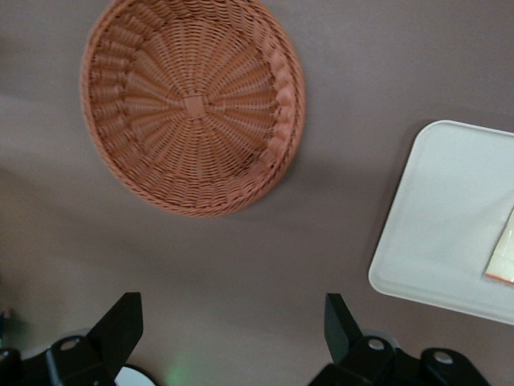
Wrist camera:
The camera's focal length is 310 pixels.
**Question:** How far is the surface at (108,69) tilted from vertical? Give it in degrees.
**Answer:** 31

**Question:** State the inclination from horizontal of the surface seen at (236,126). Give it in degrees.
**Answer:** 1

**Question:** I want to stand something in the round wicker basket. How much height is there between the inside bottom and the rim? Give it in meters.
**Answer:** 0.047

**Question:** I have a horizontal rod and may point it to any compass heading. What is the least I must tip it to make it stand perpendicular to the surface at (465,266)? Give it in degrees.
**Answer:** 90

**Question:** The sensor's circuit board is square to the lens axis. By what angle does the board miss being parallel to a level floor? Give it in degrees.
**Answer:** 19

